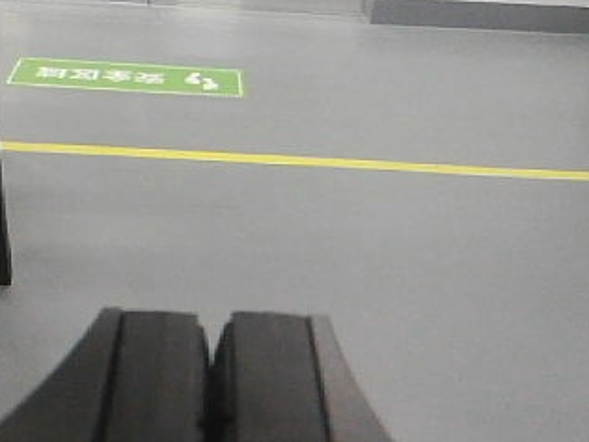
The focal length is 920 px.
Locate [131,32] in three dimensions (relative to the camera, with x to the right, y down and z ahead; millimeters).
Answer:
(-631, -736, 3510)

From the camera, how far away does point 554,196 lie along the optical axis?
2.486 metres

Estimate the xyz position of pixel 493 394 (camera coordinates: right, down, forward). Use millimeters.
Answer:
(347, 304, 1695)

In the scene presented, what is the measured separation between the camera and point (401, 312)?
6.238 feet

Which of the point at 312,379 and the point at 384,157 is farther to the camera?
the point at 384,157

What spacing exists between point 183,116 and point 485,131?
92.1 centimetres

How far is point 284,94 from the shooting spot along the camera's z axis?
9.923 feet

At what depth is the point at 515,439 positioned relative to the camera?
1.590m

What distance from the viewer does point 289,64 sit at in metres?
3.328

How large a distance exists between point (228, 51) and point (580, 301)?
5.948 ft

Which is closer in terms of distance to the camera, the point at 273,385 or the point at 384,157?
the point at 273,385

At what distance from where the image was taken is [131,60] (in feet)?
10.488

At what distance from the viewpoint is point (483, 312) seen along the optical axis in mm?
1935

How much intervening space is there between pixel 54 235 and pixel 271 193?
0.582m

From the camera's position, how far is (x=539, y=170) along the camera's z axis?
2.636 m

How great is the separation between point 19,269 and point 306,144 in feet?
3.377

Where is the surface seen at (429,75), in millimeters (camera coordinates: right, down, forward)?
(479, -520, 3325)

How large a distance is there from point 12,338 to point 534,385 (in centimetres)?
95.2

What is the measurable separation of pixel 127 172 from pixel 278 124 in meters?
0.586

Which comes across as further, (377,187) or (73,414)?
(377,187)

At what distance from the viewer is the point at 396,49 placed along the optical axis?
3.588 metres
